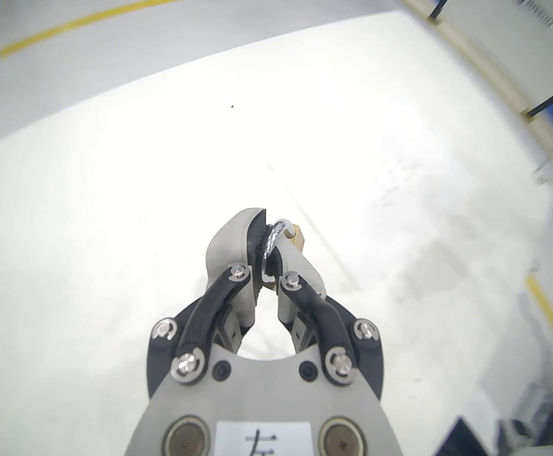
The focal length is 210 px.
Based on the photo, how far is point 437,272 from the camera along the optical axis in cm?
27.5

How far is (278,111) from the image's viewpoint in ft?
0.926

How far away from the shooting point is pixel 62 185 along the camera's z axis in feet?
0.668

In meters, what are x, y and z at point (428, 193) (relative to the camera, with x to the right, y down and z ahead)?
(0.244, -0.053, 0.306)

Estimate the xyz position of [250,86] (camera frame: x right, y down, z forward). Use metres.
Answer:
(-0.025, -0.200, 0.284)

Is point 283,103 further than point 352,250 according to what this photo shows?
Yes

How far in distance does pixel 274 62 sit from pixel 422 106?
28.1 cm

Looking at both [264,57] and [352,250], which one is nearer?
[352,250]

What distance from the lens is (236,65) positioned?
290 mm

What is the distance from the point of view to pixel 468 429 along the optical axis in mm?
235

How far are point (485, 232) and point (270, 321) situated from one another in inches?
15.09

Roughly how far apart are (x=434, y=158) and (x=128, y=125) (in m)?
0.449

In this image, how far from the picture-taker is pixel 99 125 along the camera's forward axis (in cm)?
22.6

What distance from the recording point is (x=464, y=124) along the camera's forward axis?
38.1cm

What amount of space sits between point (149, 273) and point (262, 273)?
0.149 m

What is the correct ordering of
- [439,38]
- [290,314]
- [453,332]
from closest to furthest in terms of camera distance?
[290,314] → [453,332] → [439,38]

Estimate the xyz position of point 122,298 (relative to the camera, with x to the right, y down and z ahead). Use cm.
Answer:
(-13.9, 6.7, 19.1)

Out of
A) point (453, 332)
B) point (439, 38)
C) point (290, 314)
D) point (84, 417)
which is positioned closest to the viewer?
point (290, 314)

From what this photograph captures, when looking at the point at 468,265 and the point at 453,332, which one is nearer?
the point at 453,332

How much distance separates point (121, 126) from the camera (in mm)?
231

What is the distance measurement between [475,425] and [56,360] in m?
0.505

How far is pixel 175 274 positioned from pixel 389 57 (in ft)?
1.735

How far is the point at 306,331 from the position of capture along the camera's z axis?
0.252 ft
